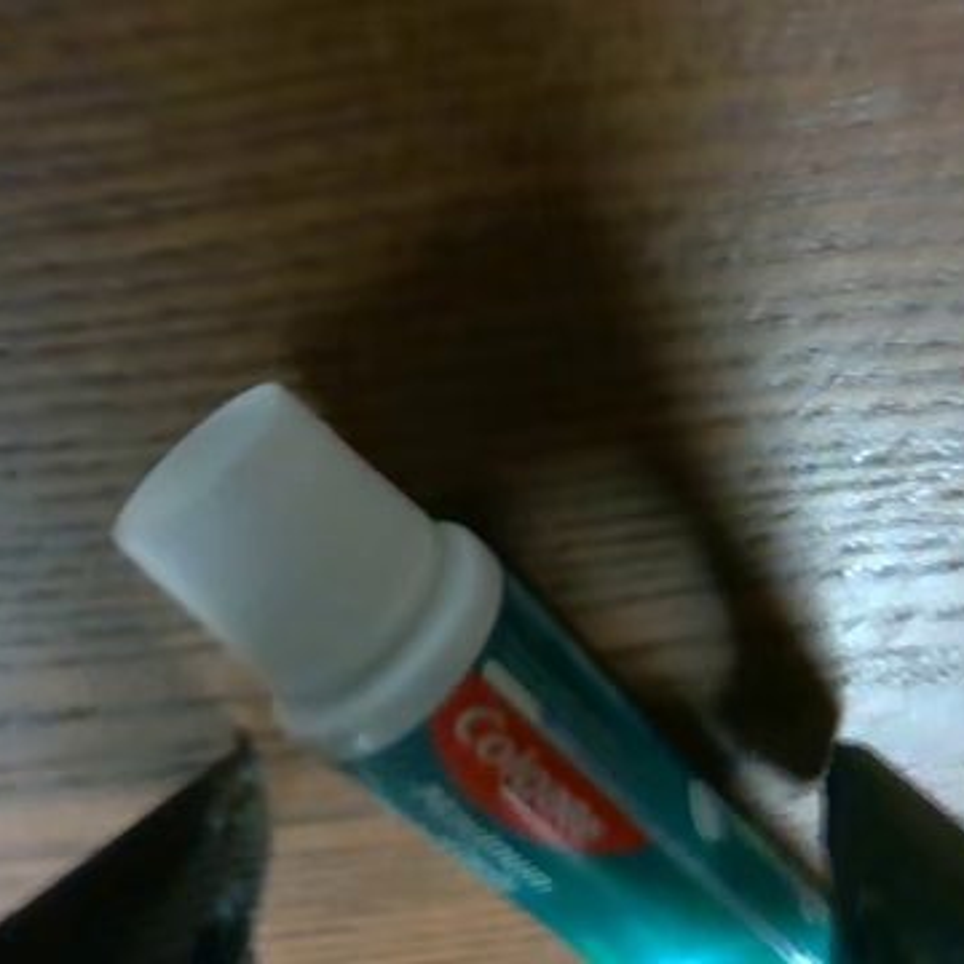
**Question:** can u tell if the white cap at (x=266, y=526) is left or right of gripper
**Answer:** left

